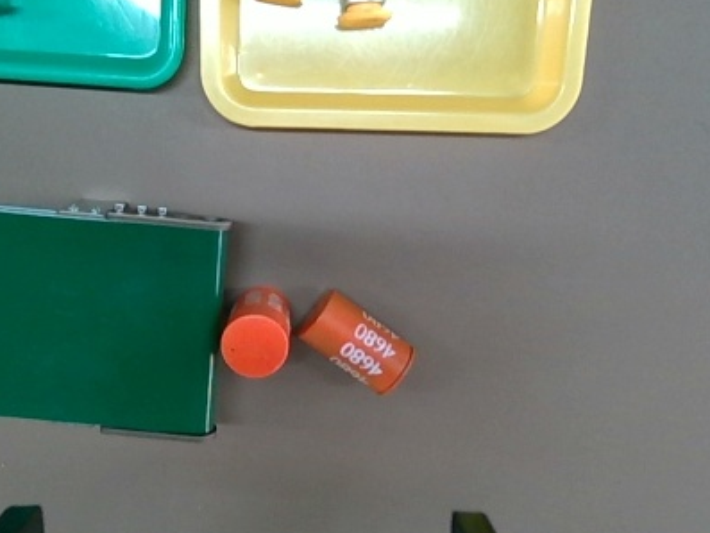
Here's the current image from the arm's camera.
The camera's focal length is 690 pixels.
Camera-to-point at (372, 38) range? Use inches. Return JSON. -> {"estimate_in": 19.8}
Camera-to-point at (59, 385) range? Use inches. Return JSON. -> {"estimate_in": 18.5}
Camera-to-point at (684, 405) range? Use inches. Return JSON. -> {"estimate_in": 22.9}
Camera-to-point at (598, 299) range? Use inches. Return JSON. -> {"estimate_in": 21.9}
